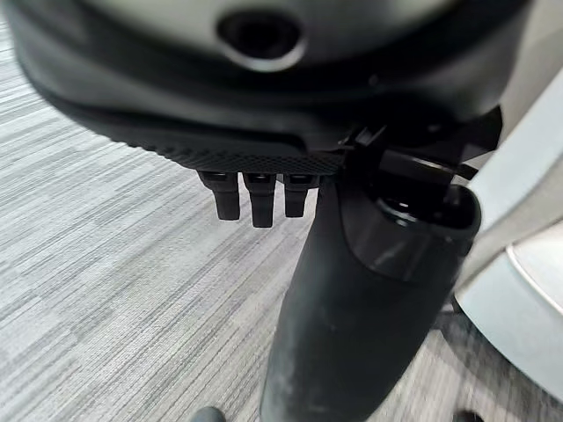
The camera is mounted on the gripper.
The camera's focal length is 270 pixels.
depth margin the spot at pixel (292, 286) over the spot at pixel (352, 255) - 0.9 in
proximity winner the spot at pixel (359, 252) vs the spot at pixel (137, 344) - the spot at pixel (359, 252)
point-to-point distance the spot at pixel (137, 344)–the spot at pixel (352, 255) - 22.6 in
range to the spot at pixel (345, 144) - 2.4 in
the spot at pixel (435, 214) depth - 2.4 in
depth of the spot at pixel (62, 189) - 26.4 in
